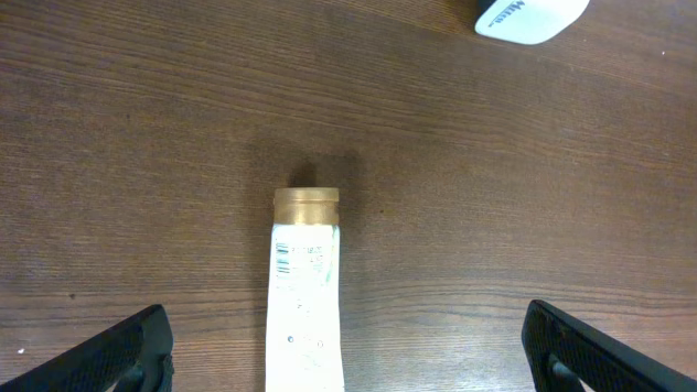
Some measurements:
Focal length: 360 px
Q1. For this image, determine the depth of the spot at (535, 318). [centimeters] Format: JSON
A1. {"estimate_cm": 9.0}

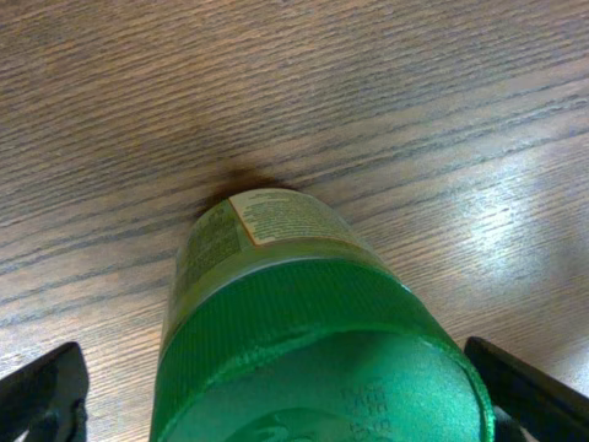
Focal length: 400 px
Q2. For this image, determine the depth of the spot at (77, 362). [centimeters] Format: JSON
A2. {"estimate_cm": 8.4}

